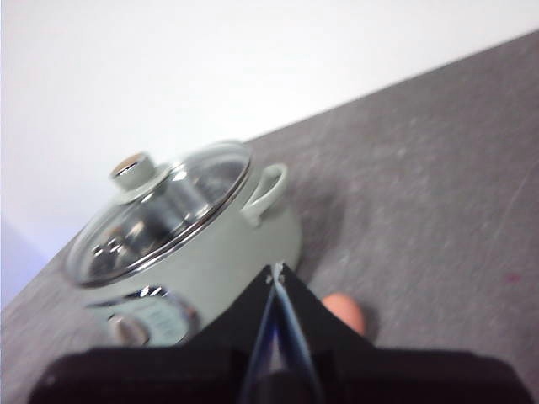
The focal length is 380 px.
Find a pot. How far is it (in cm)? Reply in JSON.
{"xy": [194, 223], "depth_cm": 32.9}
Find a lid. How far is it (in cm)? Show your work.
Location: (165, 201)
Opposite edges: (69, 277), (218, 143)
Apparent size = sqrt((218 - 69)**2 + (277 - 143)**2) = 200 px
Real size ~ 21.5 cm
Distance = focal length * real size / apparent size = 380 * 21.5 / 200 = 40.9 cm
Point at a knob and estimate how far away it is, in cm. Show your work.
Location: (128, 330)
Opposite edges: (110, 330), (146, 330)
Apparent size = 146 - 110 = 36 px
Real size ~ 3.2 cm
Distance = focal length * real size / apparent size = 380 * 3.2 / 36 = 33.8 cm
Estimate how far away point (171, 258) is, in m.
0.324
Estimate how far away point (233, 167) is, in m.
0.448
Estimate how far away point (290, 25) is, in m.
0.733
